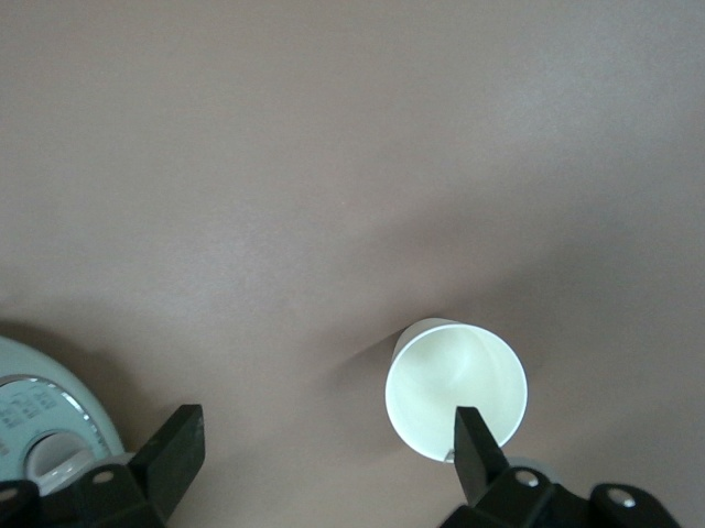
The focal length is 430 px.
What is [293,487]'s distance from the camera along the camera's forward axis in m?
0.321

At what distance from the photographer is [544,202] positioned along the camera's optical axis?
0.307 metres

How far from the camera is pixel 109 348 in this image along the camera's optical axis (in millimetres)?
320

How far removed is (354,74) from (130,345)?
0.260 m

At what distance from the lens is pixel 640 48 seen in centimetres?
30.0

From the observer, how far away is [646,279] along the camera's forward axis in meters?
0.308

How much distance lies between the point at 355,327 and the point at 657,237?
228 millimetres

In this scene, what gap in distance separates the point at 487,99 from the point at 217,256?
0.227 metres

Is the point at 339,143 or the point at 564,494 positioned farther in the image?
the point at 339,143

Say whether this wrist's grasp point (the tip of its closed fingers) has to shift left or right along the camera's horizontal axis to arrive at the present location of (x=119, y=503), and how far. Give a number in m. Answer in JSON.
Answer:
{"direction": "left", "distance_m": 0.044}

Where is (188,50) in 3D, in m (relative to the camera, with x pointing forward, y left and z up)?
(0.308, 0.121, 0.159)

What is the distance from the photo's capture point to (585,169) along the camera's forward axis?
30.5cm

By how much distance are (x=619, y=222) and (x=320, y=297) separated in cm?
22.4

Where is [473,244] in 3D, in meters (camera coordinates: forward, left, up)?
(0.310, -0.085, 0.017)

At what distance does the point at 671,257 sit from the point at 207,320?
342 mm

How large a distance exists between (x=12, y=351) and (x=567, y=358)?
1.261 ft

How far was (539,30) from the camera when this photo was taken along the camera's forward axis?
11.87 inches

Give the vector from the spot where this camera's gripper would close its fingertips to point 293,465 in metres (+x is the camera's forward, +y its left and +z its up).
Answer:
(0.156, 0.037, -0.087)

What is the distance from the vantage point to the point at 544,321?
0.311 metres

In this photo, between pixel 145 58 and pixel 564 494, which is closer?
pixel 564 494

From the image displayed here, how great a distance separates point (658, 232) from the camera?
30.6cm

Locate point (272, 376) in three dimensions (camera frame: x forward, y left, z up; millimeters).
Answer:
(318, 62, -81)

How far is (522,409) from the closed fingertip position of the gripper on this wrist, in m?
0.120

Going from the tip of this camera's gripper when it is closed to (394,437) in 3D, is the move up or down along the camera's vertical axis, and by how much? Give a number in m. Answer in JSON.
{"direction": "down", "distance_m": 0.064}
